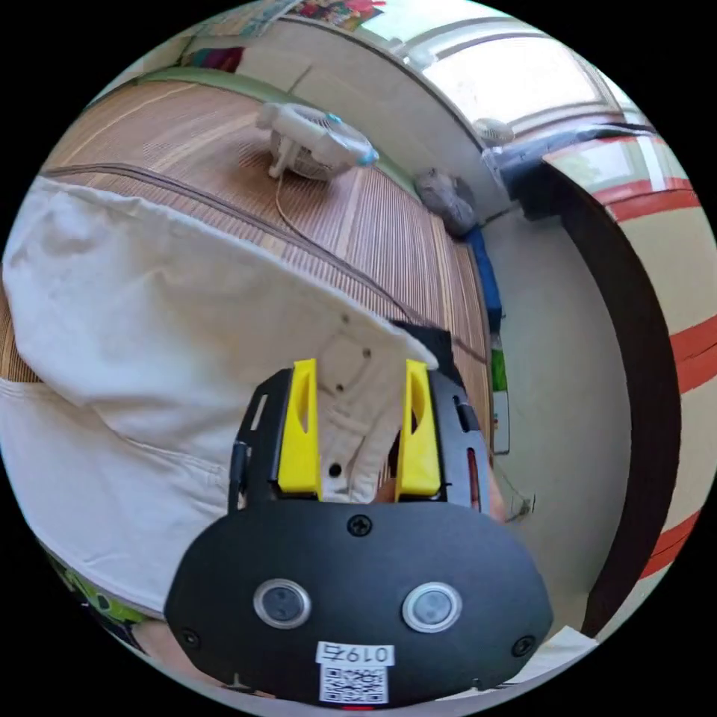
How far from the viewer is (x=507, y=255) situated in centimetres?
128.8

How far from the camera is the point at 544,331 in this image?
100.8cm

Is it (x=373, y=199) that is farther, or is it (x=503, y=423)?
(x=503, y=423)

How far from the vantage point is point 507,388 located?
1.137 metres

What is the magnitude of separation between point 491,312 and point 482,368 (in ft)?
1.276

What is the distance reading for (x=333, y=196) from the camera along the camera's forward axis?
0.560 m

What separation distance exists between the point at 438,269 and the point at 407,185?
68.8 centimetres

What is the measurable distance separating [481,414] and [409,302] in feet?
2.034

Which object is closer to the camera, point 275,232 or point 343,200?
point 275,232

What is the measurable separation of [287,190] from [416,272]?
21.04 inches

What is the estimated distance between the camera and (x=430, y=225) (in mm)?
1020

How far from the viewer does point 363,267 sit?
1.833 ft

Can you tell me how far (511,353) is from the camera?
116.8cm

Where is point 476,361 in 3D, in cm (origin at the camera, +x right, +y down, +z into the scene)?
(58.1, -1.5, 94.0)

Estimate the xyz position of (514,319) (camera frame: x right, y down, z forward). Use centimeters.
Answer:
(106.4, -31.0, 118.5)

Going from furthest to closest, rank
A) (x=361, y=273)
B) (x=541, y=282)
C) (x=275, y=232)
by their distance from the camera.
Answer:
(x=541, y=282)
(x=361, y=273)
(x=275, y=232)

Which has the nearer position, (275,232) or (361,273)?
(275,232)

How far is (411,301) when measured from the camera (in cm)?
67.7

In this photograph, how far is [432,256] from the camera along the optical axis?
895mm

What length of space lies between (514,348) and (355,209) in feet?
4.059

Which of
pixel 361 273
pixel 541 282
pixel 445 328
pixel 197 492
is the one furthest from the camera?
pixel 541 282

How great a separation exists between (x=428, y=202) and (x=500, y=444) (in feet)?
5.129

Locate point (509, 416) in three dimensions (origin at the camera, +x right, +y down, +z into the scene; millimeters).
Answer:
(930, 315, 1080)
